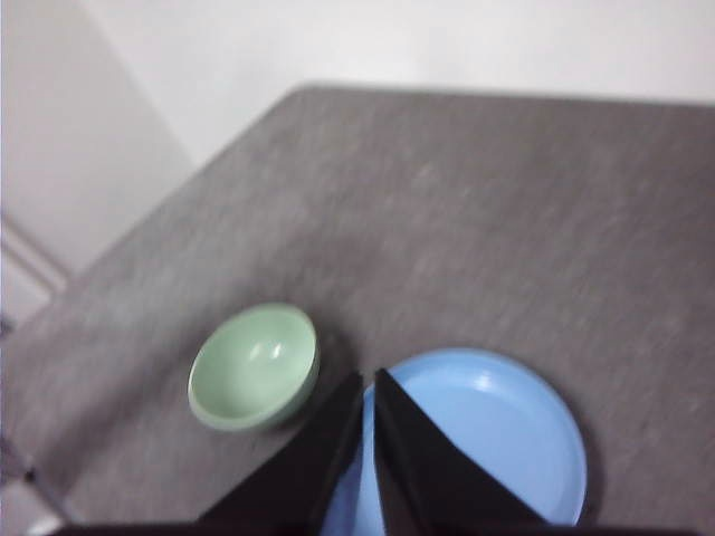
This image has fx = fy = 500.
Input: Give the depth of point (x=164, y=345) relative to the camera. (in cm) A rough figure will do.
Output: 64 centimetres.
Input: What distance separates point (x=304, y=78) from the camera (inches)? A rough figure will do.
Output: 40 inches.
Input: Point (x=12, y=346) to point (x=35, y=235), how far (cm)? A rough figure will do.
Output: 78 centimetres.
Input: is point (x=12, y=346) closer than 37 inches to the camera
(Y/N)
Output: Y.
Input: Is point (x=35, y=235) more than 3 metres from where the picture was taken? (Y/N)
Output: N.
